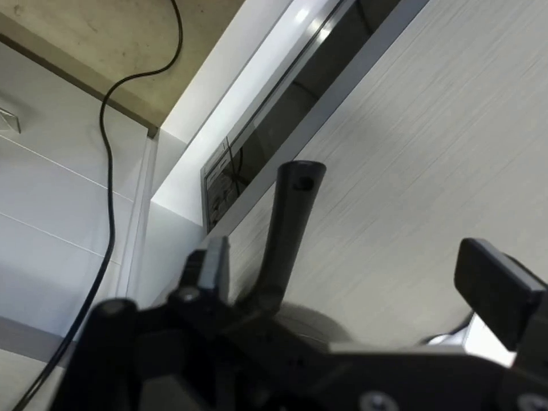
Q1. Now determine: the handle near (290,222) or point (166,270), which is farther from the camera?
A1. Point (166,270) is more distant.

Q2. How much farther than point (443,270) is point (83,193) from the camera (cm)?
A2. About 27.1cm.

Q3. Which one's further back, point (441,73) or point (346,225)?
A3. It would be point (346,225).

